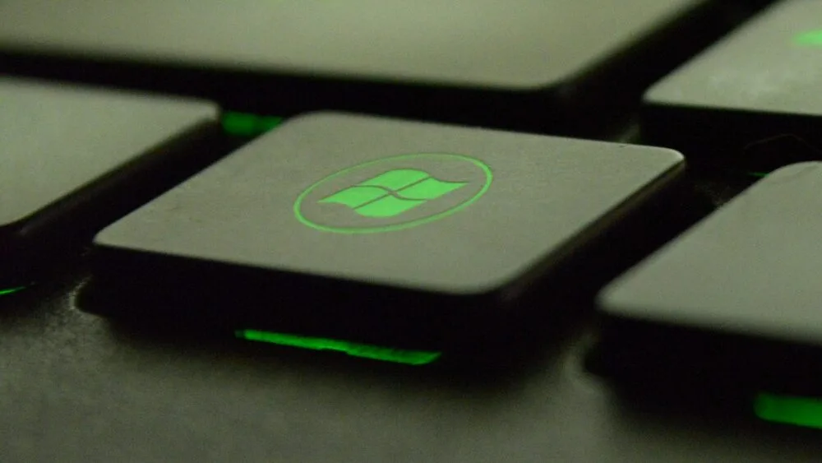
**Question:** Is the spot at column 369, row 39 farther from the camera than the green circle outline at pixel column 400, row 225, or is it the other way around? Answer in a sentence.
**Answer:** Given the spot at column 369, row 39 and the green circle outline at pixel column 400, row 225, the farther one from the lens is the spot at column 369, row 39.

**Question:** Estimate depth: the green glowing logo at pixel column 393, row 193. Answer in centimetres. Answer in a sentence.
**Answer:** The camera sees the green glowing logo at pixel column 393, row 193 at a depth of 6.6 cm.

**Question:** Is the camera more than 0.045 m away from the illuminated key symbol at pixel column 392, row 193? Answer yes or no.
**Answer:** Yes

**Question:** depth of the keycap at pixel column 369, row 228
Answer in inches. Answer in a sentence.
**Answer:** The depth of the keycap at pixel column 369, row 228 is 2.5 in.

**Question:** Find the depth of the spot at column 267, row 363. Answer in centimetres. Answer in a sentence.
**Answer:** The distance between the lens and the spot at column 267, row 363 is 6.2 cm.

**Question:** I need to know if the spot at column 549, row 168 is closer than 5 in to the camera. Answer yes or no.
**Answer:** Yes

